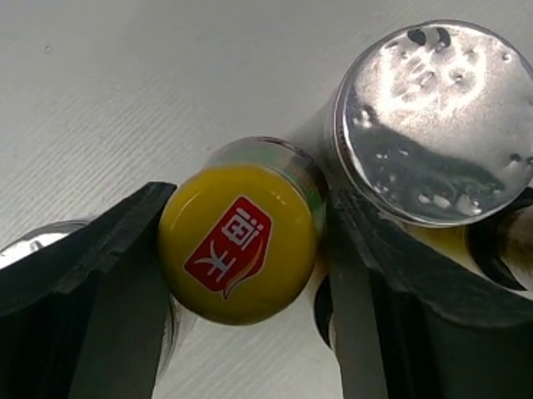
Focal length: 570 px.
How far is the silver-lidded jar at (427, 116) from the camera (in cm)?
15.3
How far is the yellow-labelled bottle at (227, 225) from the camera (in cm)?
11.6
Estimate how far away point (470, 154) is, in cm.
15.0
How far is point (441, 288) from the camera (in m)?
0.079
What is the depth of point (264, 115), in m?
0.298
